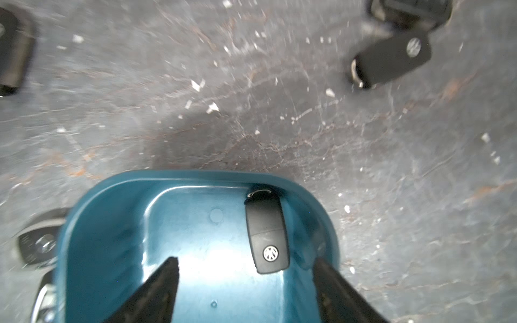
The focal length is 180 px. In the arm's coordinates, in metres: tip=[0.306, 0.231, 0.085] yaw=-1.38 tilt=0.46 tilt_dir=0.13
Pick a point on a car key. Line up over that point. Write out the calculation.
Car key: pixel (267, 235)
Going straight down, the gripper lands at: (248, 226)
Error right in the image ≈ 0.017 m
Error up in the image ≈ -0.006 m
Image right, in the arm's axes = (cos(yaw), sin(yaw)) = (cos(-1.38), sin(-1.38)) = (0.190, -0.982)
Image up, in the arm's axes = (-sin(yaw), cos(yaw)) = (0.982, 0.190)
Move = error right * image right + error up * image up = 0.017 * (0.190, -0.982) + (-0.006) * (0.982, 0.190) = (-0.003, -0.018) m
Goal = tip + move = (0.306, 0.231) + (-0.003, -0.018) = (0.303, 0.213) m
Distance to move = sqrt((-0.003)^2 + (-0.018)^2) = 0.018 m
Lined up before moving (within 0.02 m)? 0.018 < 0.02, so yes
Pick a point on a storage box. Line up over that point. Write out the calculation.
Storage box: pixel (195, 223)
Going straight down, the gripper lands at: (248, 226)
Error right in the image ≈ -0.047 m
Error up in the image ≈ -0.003 m
Image right, in the arm's axes = (cos(yaw), sin(yaw)) = (cos(-1.38), sin(-1.38)) = (0.190, -0.982)
Image up, in the arm's axes = (-sin(yaw), cos(yaw)) = (0.982, 0.190)
Move = error right * image right + error up * image up = -0.047 * (0.190, -0.982) + (-0.003) * (0.982, 0.190) = (-0.012, 0.046) m
Goal = tip + move = (0.306, 0.231) + (-0.012, 0.046) = (0.294, 0.277) m
Distance to move = sqrt((-0.012)^2 + 0.046^2) = 0.048 m
Lined up before moving (within 0.02 m)? 0.048 >= 0.02, so no
